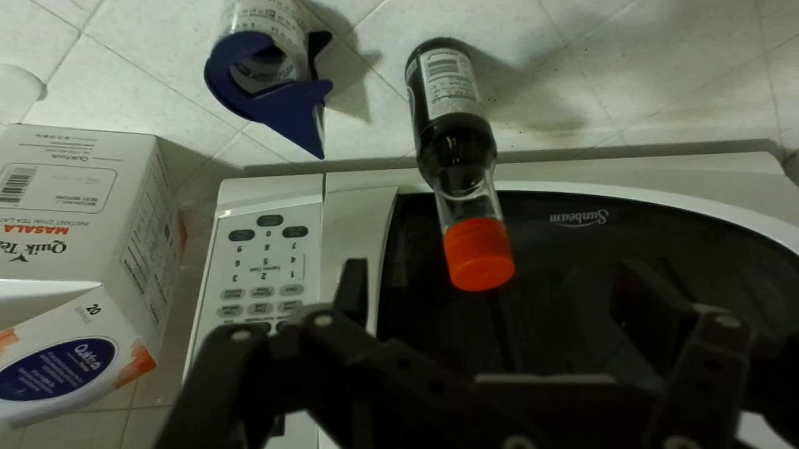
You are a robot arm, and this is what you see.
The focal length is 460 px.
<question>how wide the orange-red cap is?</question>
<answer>Roughly 3.1 centimeters</answer>
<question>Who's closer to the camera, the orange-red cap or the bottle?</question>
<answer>The orange-red cap</answer>
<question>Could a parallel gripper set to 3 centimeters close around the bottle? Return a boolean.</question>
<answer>False</answer>
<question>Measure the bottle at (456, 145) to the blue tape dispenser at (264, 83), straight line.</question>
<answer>Roughly 12.7 centimeters</answer>
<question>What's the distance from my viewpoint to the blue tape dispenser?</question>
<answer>Roughly 28.4 centimeters</answer>
